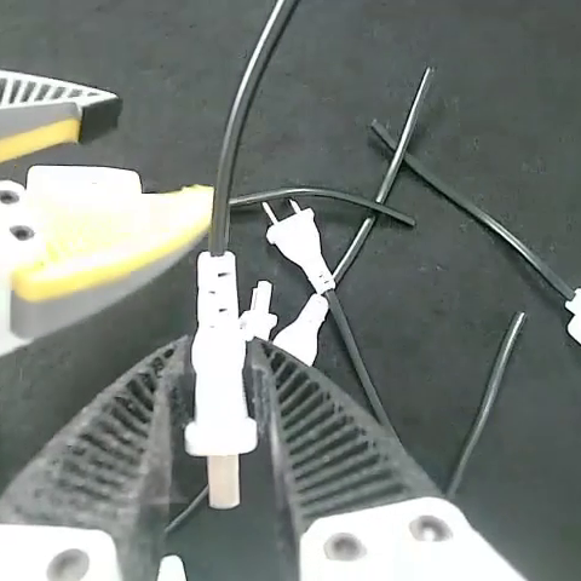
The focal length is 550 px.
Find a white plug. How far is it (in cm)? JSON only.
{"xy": [212, 298], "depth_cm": 12.9}
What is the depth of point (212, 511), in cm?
23.1
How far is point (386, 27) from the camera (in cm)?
30.7
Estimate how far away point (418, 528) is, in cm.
7.8
